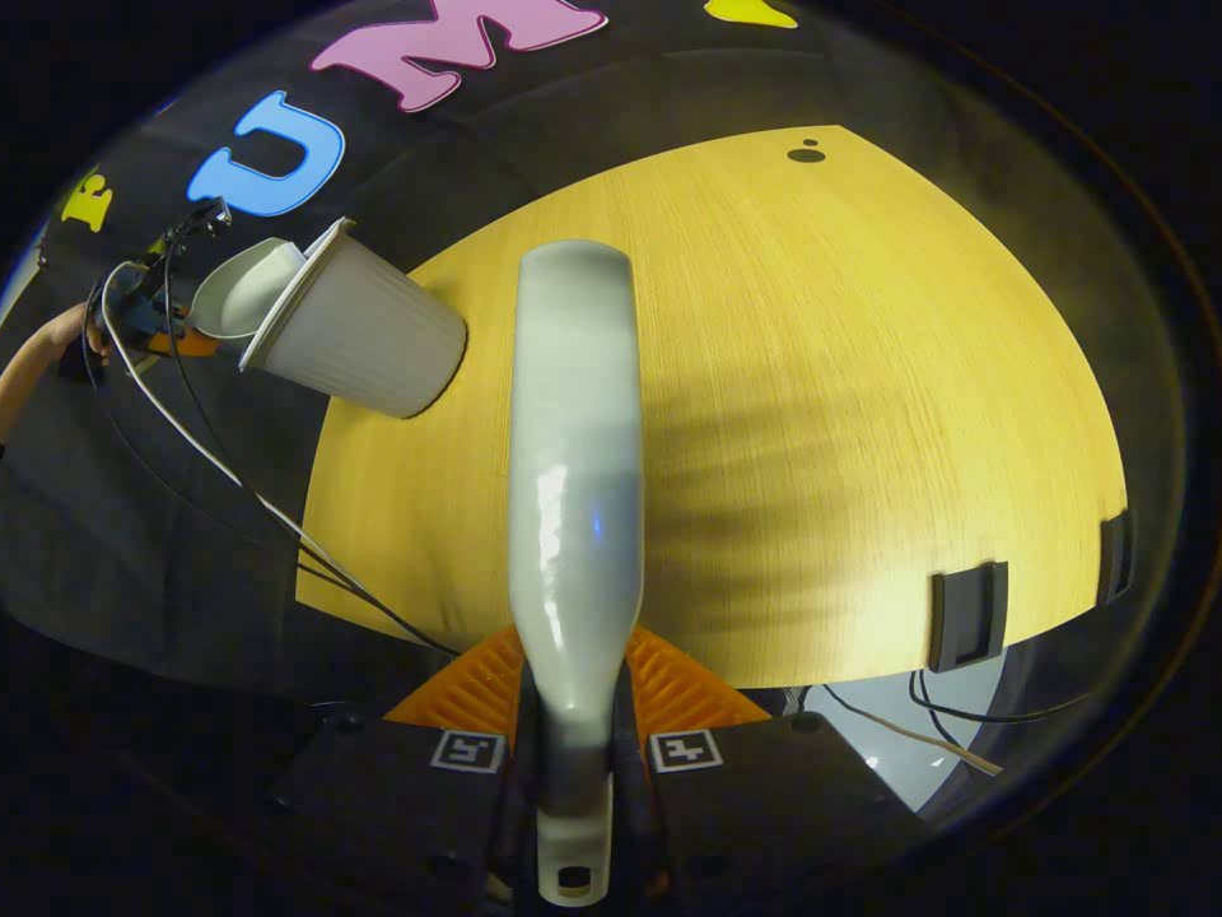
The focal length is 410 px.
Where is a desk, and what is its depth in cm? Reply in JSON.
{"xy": [866, 420], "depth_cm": 23.6}
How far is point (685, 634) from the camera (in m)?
0.272
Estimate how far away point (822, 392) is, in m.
0.261
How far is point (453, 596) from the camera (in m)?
0.412
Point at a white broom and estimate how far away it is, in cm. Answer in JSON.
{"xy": [574, 485], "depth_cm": 9.4}
